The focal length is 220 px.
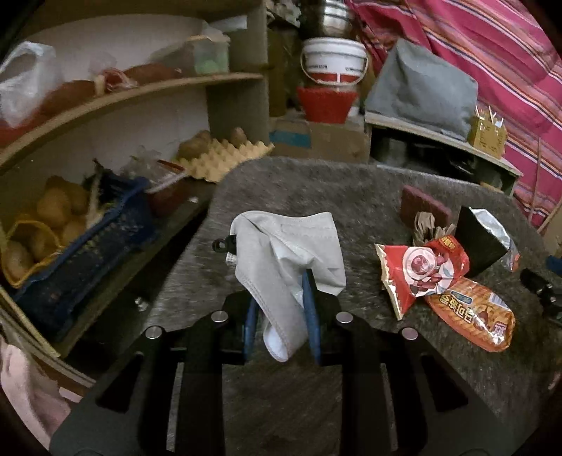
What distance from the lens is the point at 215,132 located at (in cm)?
80.7

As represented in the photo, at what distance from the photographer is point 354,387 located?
0.04 meters

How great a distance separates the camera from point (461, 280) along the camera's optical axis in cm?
17.8

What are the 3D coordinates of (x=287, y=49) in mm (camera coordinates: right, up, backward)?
(32, 844, -798)

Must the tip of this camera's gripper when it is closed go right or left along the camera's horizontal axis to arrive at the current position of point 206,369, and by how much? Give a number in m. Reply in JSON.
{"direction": "left", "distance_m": 0.021}

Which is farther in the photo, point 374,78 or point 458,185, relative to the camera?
point 374,78

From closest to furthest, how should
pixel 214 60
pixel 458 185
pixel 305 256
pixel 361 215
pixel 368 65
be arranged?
pixel 305 256, pixel 361 215, pixel 458 185, pixel 214 60, pixel 368 65

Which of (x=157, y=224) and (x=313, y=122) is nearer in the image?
(x=157, y=224)

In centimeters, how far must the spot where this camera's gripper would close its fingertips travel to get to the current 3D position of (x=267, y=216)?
4.2

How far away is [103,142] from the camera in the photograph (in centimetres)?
40.5

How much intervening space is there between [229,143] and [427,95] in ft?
2.69

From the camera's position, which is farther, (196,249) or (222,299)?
(196,249)

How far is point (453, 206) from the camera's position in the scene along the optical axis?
31.4 centimetres

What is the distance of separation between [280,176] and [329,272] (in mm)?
274

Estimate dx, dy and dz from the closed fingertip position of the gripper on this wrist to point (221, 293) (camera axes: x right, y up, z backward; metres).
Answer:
(-0.058, -0.034, -0.068)

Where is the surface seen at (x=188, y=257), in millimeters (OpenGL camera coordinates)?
(-108, -39, -237)

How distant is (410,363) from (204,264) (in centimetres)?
22.0

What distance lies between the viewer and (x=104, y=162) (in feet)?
1.39

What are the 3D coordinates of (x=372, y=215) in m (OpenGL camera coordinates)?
(0.133, 0.013, -0.297)

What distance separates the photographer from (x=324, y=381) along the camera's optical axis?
13.1 cm

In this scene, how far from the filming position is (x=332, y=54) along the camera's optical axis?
2.267 feet

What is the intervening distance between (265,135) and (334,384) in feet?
2.48

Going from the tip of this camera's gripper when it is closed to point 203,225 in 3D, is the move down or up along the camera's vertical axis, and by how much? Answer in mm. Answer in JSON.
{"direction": "up", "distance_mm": 33}

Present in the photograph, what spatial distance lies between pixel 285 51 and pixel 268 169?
830 millimetres

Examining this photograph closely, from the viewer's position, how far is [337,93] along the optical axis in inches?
25.18

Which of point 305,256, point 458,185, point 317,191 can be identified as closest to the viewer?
point 305,256

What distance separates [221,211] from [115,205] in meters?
0.20
